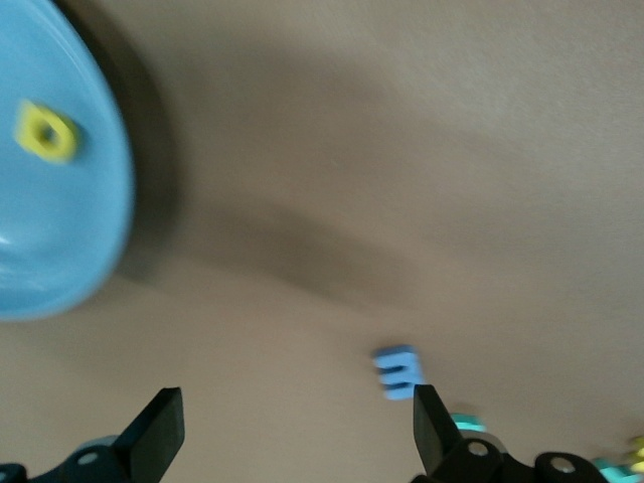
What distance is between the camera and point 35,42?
18.4 centimetres

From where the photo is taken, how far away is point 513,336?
23.6cm

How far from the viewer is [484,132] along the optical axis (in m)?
0.19

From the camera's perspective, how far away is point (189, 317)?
249 millimetres

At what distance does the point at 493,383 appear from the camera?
0.25m

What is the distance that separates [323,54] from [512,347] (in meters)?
0.20

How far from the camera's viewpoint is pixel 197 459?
0.30m

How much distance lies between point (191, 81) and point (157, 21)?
2.9cm

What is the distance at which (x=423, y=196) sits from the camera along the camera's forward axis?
0.674 feet

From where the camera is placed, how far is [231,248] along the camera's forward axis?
22.6 cm

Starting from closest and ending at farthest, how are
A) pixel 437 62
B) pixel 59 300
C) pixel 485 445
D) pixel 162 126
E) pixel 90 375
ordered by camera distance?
pixel 485 445 < pixel 437 62 < pixel 162 126 < pixel 59 300 < pixel 90 375

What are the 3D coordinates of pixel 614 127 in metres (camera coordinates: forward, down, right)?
(0.184, -0.057, 0.138)

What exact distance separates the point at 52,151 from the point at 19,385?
195 millimetres

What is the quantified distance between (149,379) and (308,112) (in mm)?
215

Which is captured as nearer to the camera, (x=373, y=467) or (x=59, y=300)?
(x=59, y=300)

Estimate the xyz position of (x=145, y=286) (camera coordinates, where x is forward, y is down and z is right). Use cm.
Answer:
(24.2, 2.5, -11.2)

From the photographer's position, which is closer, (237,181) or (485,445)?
(485,445)

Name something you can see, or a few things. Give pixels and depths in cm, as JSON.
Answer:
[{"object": "blue plate", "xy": [60, 242], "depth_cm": 22.6}]
